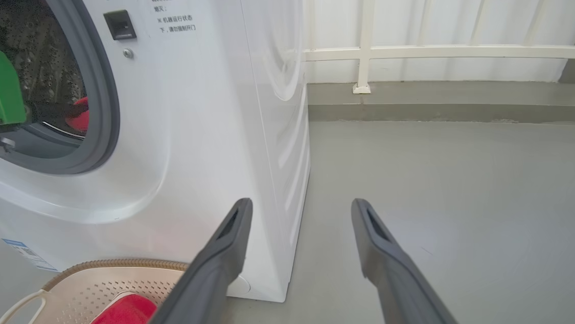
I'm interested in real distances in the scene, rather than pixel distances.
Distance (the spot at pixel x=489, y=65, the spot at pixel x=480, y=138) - 0.417 meters
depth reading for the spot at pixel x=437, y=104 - 0.996 meters
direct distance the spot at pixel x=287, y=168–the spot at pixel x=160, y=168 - 0.210 meters
